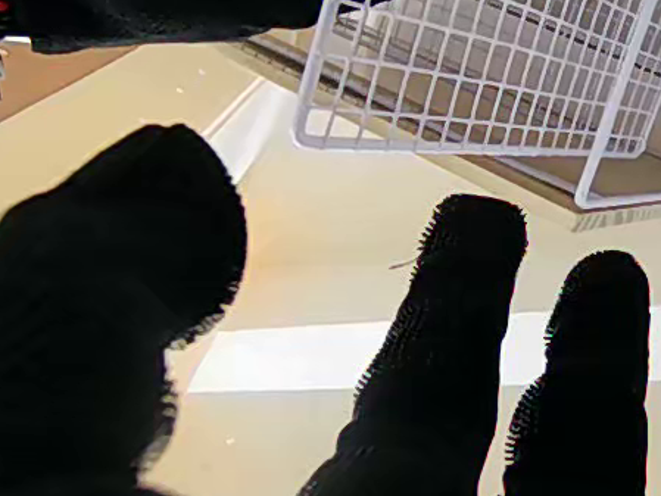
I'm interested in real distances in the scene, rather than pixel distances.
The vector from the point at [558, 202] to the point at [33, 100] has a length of 0.86 meters.
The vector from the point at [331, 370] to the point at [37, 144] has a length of 0.51 meters.
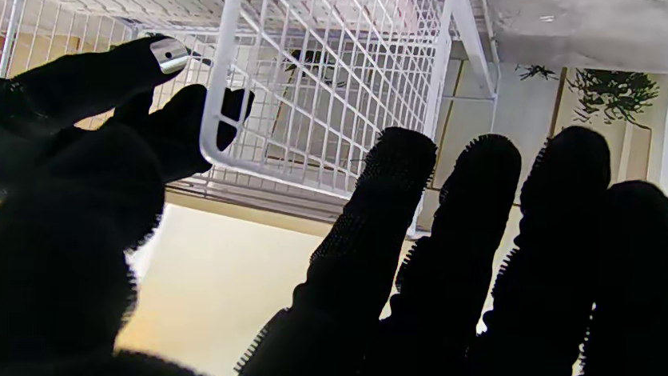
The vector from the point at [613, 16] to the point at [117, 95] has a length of 0.31 meters.
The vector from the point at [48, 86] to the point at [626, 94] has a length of 0.49 meters.
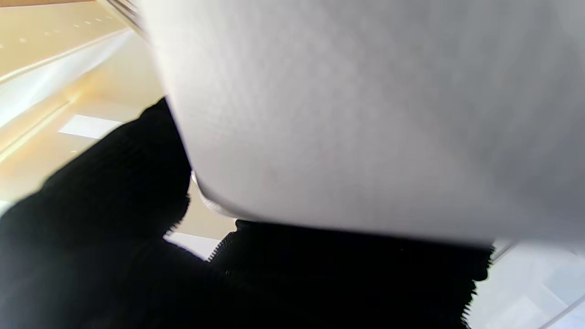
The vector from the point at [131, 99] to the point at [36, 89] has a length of 0.27 meters.
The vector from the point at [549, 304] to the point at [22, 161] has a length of 1.25 meters.
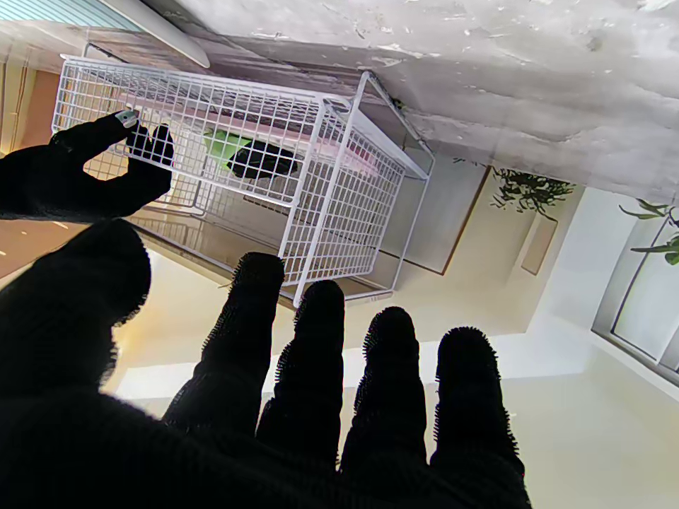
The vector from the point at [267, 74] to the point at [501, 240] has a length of 0.34 meters.
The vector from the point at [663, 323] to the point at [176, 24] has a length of 0.56 meters.
